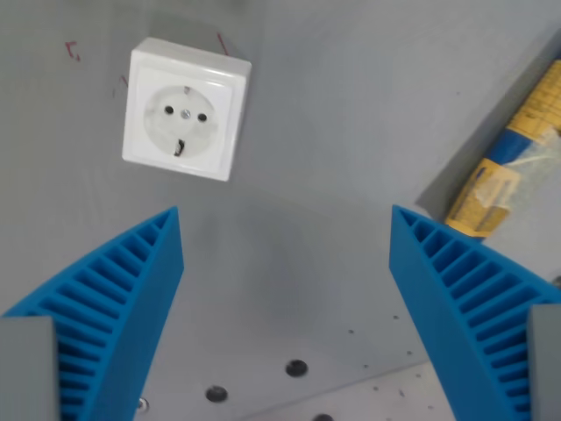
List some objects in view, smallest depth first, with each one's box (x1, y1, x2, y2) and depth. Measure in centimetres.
yellow and blue tube: [445, 57, 561, 239]; 29.3 cm
white power socket: [123, 38, 251, 181]; 30.0 cm
metal screw: [137, 397, 149, 413]; 44.1 cm

